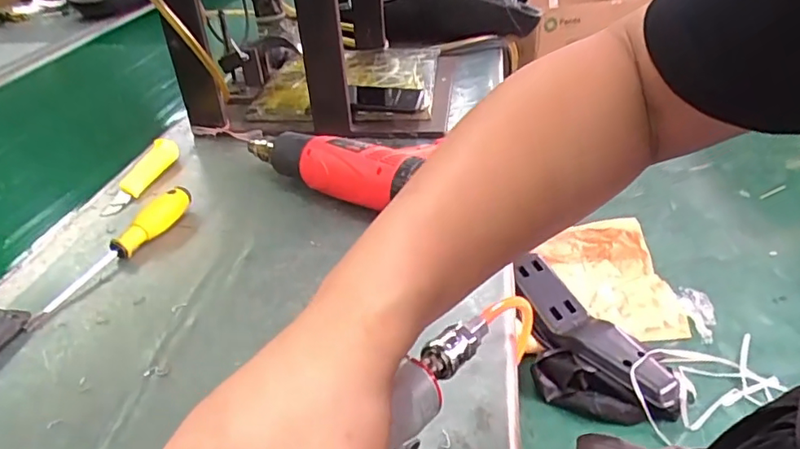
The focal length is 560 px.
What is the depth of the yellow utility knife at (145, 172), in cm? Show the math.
Edges: (174, 141), (101, 215)
Physical size across the line of sight ≈ 14.3 cm
Size in pixels = sqrt((174 - 101)^2 + (215 - 141)^2) = 104 px
Distance from the camera = focal length * physical size / size in pixels = 560 * 14.3 / 104 = 77.0 cm
